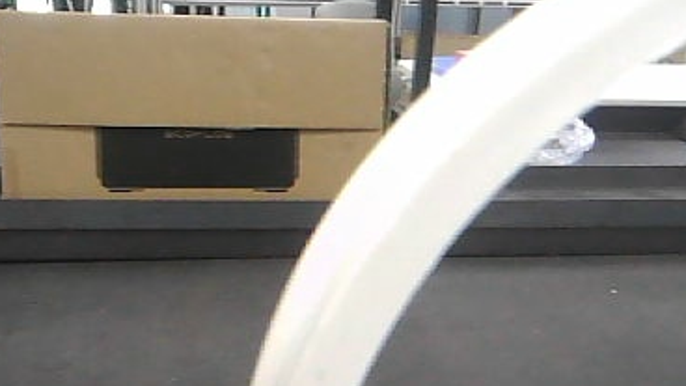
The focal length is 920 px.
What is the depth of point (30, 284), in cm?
101.1
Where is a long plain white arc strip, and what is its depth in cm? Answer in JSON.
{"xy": [472, 131], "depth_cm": 8.5}
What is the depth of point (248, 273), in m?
1.052
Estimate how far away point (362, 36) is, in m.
1.046
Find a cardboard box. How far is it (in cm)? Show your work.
Position in the image: (120, 105)
Endpoints: (187, 199), (191, 18)
Apparent size = √((191 − 187)² + (199 − 18)²) = 181 px
Real size ≈ 20.5 cm
Distance from the camera = focal length × real size / apparent size = 920 × 20.5 / 181 = 104.2 cm
